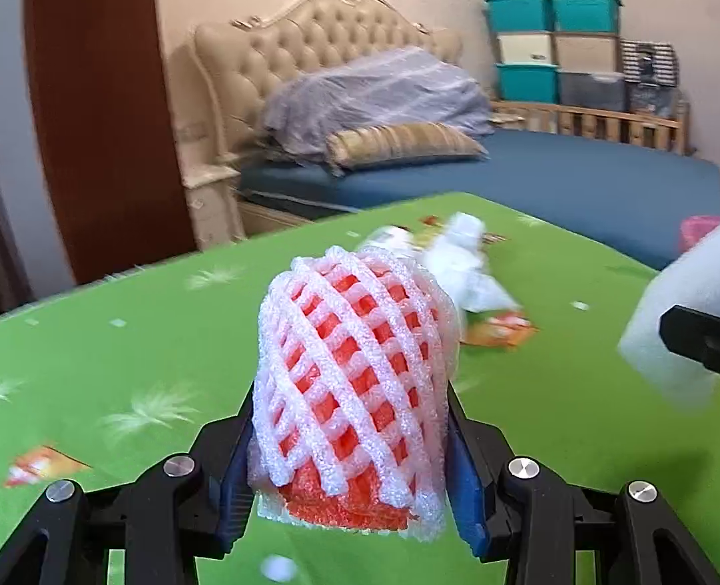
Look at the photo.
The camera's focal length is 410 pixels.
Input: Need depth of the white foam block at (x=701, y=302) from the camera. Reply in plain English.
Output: Approximately 0.11 m.
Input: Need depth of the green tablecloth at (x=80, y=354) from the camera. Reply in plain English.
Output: Approximately 0.30 m.
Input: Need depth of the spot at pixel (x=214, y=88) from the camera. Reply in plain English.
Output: Approximately 1.70 m.
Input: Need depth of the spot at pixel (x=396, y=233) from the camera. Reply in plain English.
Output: Approximately 0.32 m.
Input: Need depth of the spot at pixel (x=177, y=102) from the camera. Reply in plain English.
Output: Approximately 1.67 m.
